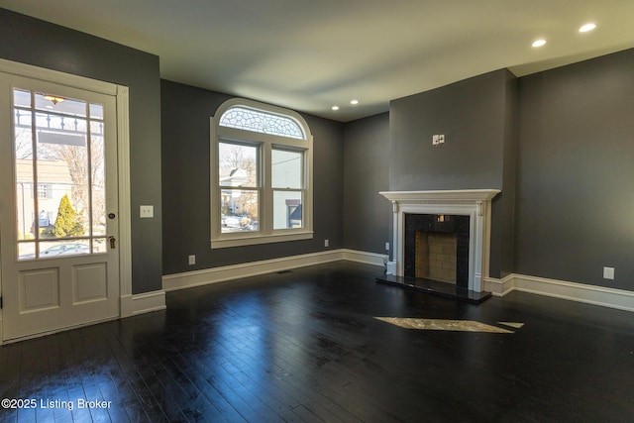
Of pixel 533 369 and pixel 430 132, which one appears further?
pixel 430 132

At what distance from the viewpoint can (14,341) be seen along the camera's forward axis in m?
2.59

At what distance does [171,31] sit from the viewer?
114 inches

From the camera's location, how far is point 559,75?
3.75 m

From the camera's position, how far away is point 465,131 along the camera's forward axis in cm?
412

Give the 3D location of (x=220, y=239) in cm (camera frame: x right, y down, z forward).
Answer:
(-147, 42, 463)

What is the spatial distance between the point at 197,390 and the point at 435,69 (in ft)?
13.3

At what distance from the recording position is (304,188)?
5793 mm

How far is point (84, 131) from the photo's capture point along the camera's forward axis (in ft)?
9.59

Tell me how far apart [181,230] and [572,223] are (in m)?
5.01

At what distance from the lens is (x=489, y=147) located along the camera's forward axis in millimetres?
3908

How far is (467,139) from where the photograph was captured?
4113 mm

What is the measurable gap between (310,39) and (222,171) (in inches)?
96.9

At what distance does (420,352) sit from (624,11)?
3.33m

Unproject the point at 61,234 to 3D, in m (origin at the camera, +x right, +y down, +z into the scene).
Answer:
(-2.36, 0.21, 2.82)

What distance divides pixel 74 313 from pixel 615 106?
6044 mm

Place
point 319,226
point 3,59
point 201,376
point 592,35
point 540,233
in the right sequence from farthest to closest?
point 319,226
point 540,233
point 592,35
point 3,59
point 201,376

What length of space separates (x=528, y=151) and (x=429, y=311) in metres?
2.53

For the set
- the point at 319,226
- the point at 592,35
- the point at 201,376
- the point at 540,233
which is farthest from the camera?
the point at 319,226

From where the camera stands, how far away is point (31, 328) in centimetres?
268

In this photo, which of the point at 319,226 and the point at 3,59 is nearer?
the point at 3,59

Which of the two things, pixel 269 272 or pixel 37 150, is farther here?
pixel 269 272

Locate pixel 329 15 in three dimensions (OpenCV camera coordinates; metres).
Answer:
(0.11, -1.71, 2.65)
